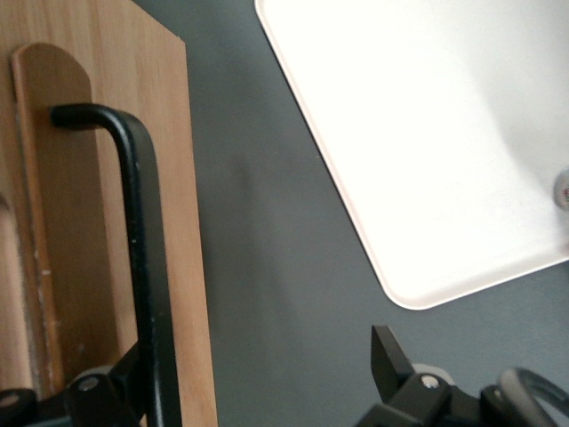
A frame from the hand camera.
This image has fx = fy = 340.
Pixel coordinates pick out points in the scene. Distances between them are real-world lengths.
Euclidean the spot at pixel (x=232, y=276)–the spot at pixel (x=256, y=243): 5.2 centimeters
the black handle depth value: 11.3 centimeters
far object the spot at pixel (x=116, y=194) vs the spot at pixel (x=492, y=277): The spot at pixel (x=492, y=277)
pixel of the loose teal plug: No loose teal plug visible
